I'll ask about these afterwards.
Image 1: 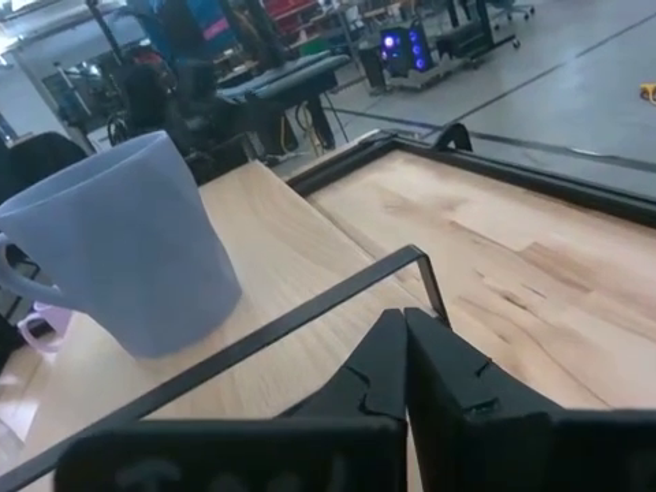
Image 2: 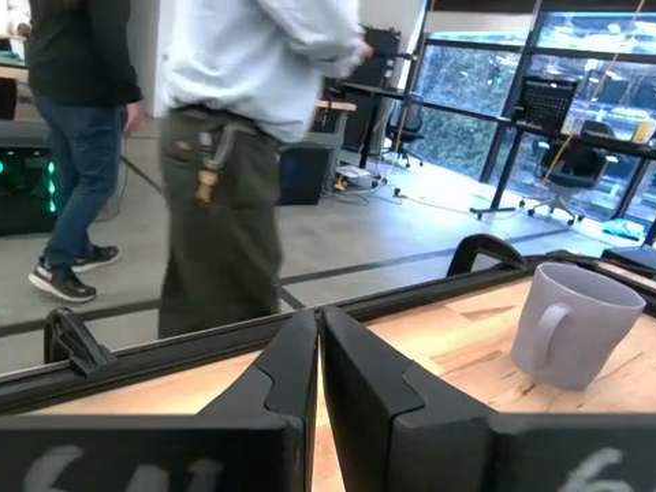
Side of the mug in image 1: left.
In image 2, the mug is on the right.
